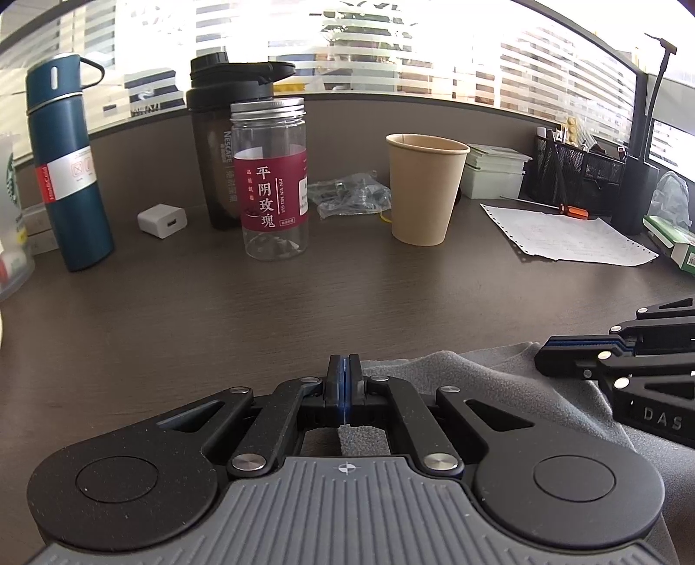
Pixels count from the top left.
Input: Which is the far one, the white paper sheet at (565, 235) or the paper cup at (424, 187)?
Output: The white paper sheet.
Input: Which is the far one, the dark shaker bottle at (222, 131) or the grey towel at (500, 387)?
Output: The dark shaker bottle.
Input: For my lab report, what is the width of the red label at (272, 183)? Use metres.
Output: Approximately 0.056 metres.
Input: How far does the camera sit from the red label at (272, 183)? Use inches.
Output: Approximately 9.2 inches.
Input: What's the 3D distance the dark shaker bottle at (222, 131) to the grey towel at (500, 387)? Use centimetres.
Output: Approximately 30.0 centimetres.
